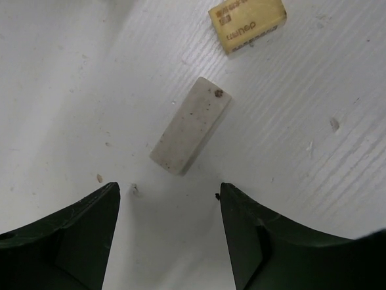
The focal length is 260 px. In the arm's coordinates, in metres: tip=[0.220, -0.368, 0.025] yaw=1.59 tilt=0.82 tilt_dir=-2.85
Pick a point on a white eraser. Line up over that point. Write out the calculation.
White eraser: pixel (190, 126)
Going straight down, the gripper lands at: (173, 184)
Offset right in the picture ≈ 0.012 m
Offset up in the picture ≈ 0.036 m
Picture right, in the arm's axes = (cos(yaw), sin(yaw)) = (cos(1.59), sin(1.59)) = (-0.019, 1.000)
Picture up, in the arm's axes = (-sin(yaw), cos(yaw)) = (-1.000, -0.019)
Move = offset right * picture right + offset up * picture up = 0.012 * (-0.019, 1.000) + 0.036 * (-1.000, -0.019) = (-0.036, 0.011) m
Target = tip + move = (0.220, -0.368) + (-0.036, 0.011) = (0.184, -0.357) m
Length of the move = sqrt((-0.036)^2 + 0.011^2) = 0.038 m
Lined up before the move (within 0.02 m)? 0.038 >= 0.02, so no
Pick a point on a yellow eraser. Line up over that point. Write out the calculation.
Yellow eraser: pixel (247, 23)
Going straight down, the gripper lands at: (173, 184)
Offset right in the picture ≈ 0.044 m
Offset up in the picture ≈ 0.084 m
Picture right, in the arm's axes = (cos(yaw), sin(yaw)) = (cos(1.59), sin(1.59)) = (-0.019, 1.000)
Picture up, in the arm's axes = (-sin(yaw), cos(yaw)) = (-1.000, -0.019)
Move = offset right * picture right + offset up * picture up = 0.044 * (-0.019, 1.000) + 0.084 * (-1.000, -0.019) = (-0.085, 0.042) m
Target = tip + move = (0.220, -0.368) + (-0.085, 0.042) = (0.135, -0.326) m
Length of the move = sqrt((-0.085)^2 + 0.042^2) = 0.095 m
Lined up before the move (within 0.02 m)? 0.095 >= 0.02, so no
